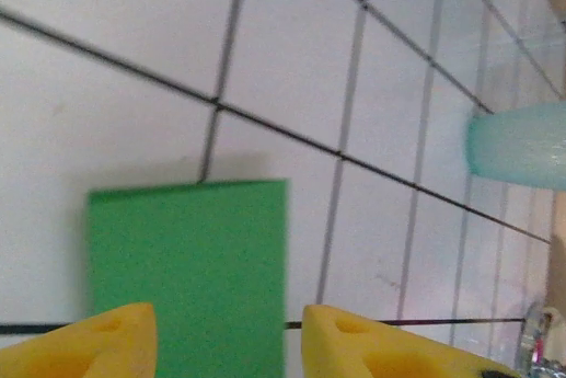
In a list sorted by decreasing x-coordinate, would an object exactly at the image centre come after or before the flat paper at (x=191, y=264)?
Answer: before
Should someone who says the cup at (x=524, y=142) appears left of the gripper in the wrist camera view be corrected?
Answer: yes
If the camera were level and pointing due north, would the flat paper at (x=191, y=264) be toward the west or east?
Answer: west
